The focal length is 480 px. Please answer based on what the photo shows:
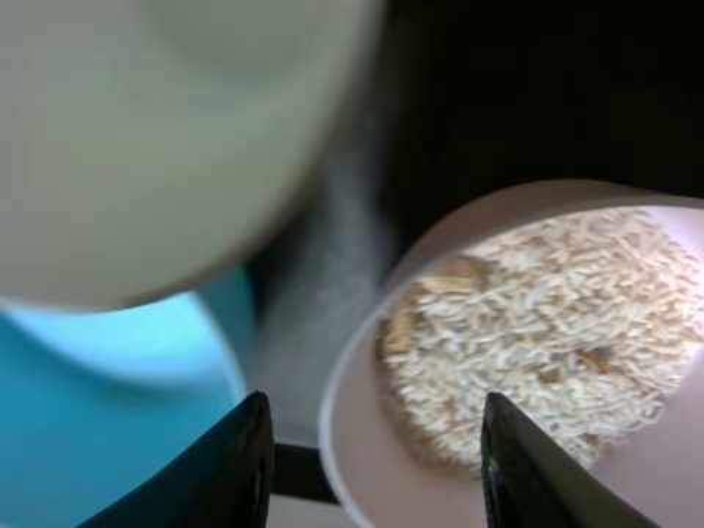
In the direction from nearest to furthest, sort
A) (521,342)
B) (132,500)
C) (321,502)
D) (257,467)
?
(132,500), (257,467), (521,342), (321,502)

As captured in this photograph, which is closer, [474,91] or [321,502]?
[474,91]

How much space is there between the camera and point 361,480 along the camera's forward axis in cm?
13.1

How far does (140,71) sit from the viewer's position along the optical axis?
0.401 ft

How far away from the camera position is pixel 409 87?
0.118 meters

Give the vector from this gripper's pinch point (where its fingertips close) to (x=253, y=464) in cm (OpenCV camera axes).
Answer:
(-2.1, 0.0, -1.2)

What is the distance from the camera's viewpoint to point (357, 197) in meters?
0.133

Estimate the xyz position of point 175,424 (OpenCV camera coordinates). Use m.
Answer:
(-0.059, 0.054, 0.161)

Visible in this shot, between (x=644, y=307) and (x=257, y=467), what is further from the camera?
(x=644, y=307)

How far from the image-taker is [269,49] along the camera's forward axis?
0.117 m

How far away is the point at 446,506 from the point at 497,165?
0.331 ft

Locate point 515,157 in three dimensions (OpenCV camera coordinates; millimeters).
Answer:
(43, -28, 123)

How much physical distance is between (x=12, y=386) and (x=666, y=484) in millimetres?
202

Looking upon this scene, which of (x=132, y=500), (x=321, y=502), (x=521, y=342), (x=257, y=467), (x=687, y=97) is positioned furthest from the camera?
(x=321, y=502)

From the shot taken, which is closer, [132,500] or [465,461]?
[132,500]

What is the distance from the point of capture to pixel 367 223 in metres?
0.136

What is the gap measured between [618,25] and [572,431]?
0.367 feet

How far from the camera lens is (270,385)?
167mm

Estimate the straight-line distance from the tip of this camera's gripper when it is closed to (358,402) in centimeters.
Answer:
4.3

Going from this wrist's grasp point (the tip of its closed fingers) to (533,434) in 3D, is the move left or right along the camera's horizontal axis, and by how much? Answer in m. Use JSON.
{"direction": "right", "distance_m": 0.025}

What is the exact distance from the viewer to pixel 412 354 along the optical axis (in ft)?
0.467

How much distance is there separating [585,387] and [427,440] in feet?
0.166

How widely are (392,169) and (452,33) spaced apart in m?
0.036

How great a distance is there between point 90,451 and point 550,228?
16.0cm

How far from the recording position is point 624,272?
125mm

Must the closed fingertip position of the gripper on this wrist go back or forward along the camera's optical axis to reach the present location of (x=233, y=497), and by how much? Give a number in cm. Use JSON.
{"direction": "back", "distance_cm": 2.1}

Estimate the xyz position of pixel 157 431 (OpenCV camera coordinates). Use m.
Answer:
(-0.065, 0.056, 0.162)
